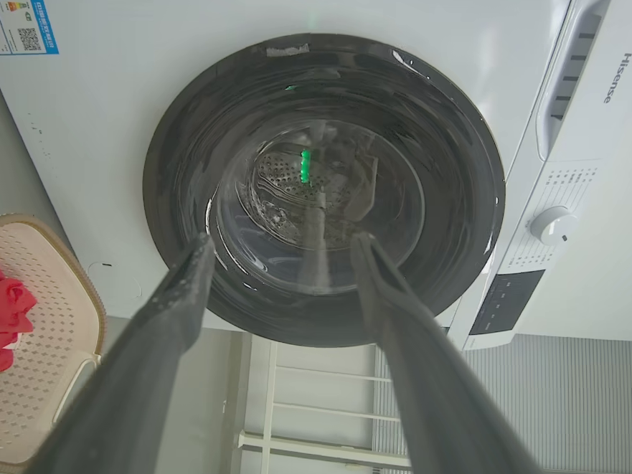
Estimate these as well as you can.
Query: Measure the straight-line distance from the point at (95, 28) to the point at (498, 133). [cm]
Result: It comes to 53 cm.
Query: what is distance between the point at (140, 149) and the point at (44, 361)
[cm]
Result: 38 cm
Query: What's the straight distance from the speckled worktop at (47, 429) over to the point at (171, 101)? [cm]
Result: The camera can't see the speckled worktop from here.
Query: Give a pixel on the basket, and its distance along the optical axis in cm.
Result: (47, 290), 52 cm
